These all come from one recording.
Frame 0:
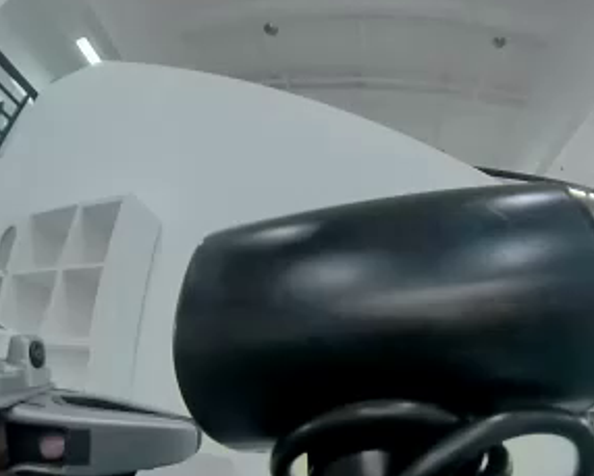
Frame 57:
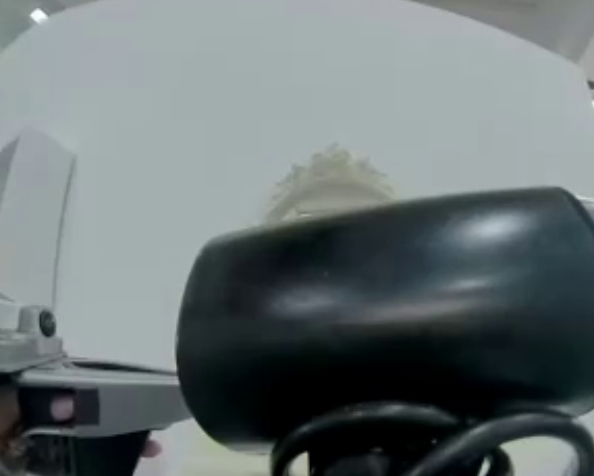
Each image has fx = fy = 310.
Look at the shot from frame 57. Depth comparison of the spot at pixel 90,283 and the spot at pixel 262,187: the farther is the spot at pixel 90,283.
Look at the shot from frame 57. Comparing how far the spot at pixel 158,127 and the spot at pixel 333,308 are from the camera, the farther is the spot at pixel 158,127.
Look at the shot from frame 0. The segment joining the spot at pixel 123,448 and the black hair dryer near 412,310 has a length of 6.7 inches.
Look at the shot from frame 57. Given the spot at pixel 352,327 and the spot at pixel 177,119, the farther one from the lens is the spot at pixel 177,119.
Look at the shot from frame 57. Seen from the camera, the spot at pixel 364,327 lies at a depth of 3.3 inches.
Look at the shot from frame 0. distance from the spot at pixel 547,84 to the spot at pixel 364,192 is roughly 160.4 inches
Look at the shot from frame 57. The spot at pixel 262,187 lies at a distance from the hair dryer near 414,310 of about 32.6 inches.
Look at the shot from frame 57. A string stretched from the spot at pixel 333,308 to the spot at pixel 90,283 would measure 46.4 inches.
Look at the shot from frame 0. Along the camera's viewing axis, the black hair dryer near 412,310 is 3.1 inches out.
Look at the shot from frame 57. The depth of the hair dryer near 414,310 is 3.2 inches.
